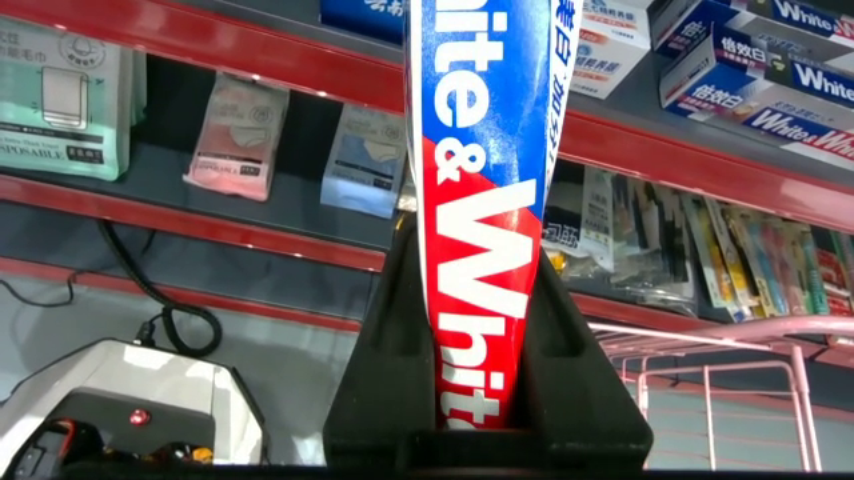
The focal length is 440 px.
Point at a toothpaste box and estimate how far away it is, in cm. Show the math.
Position in the image: (749, 88)
Edges: (753, 137), (781, 50)
Size in pixels = sqrt((781 - 753)^2 + (137 - 50)^2) = 91 px
Real size ≈ 6.6 cm
Distance = focal length * real size / size in pixels = 440 * 6.6 / 91 = 31.9 cm
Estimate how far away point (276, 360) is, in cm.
104.6
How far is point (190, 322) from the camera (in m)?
1.025
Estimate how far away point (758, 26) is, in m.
0.337
